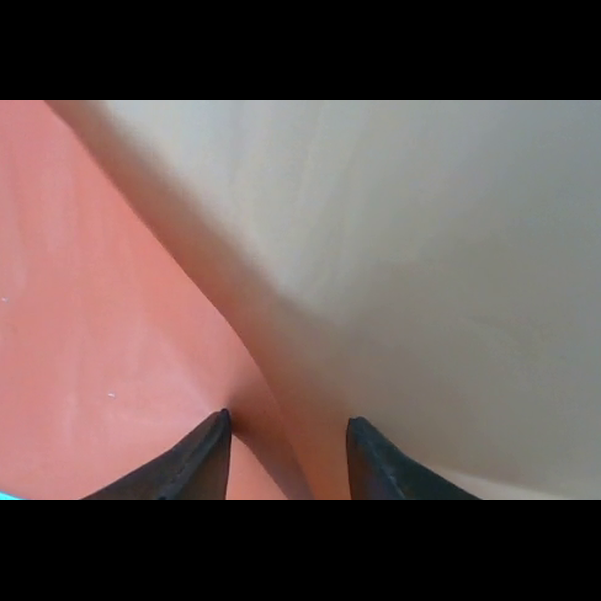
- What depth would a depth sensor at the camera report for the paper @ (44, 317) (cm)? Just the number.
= 16.8
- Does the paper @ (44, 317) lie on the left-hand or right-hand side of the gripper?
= left
